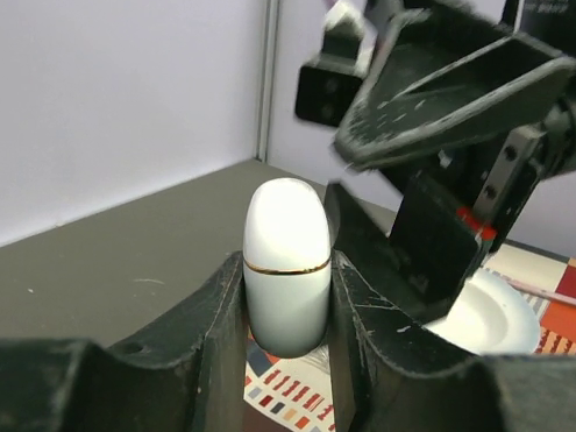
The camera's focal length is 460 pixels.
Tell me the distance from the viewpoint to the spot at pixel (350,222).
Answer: 9.9 in.
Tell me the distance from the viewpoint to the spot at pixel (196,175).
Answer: 36.0 in.
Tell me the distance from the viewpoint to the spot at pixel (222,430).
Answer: 3.5 in.
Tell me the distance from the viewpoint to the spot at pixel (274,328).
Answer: 4.4 in.
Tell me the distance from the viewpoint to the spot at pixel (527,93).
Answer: 5.5 in.
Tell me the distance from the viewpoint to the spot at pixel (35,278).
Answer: 22.2 in.
